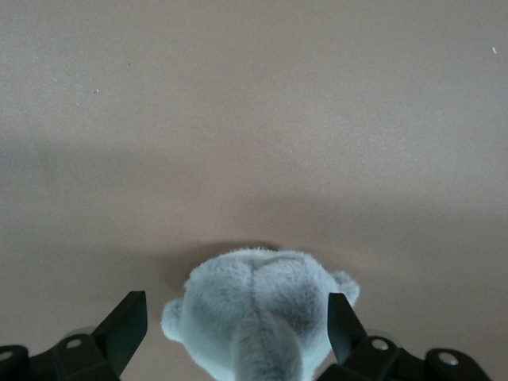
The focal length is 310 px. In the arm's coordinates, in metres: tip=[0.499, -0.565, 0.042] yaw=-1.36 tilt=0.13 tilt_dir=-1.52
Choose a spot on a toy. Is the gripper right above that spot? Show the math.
Toy: at (249, 317)
Spot straight below the gripper: (237, 310)
Gap right in the image ≈ 0.005 m
Gap up in the image ≈ 0.008 m, after correcting for the viewing angle (in raw pixels, the point is below the landing spot)
Image right, in the arm's axes = (cos(yaw), sin(yaw)) = (cos(-1.36), sin(-1.36)) = (0.209, -0.978)
Image up, in the arm's axes = (-sin(yaw), cos(yaw)) = (0.978, 0.209)
Move = gap right × image right + gap up × image up = 0.005 × (0.209, -0.978) + 0.008 × (0.978, 0.209) = (0.009, -0.003) m
Goal = tip + move = (0.499, -0.565) + (0.009, -0.003) = (0.508, -0.568) m
Length of the move = √(0.009² + (-0.003)²) = 0.009 m
Lined up (within 0.02 m)? 0.009 < 0.02, so yes
